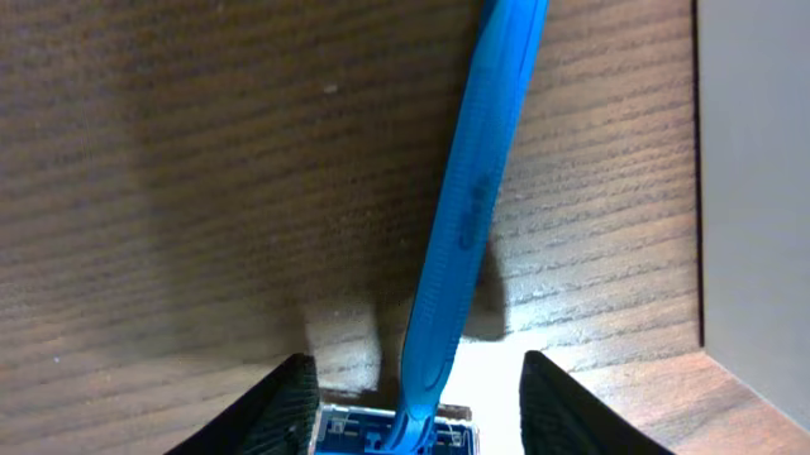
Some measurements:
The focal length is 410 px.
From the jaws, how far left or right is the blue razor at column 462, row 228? 1.1 cm right
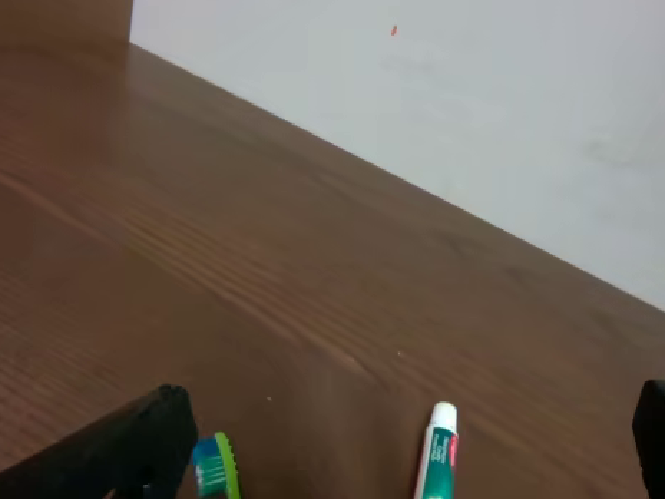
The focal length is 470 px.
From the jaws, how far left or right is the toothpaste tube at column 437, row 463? 2.0 cm right
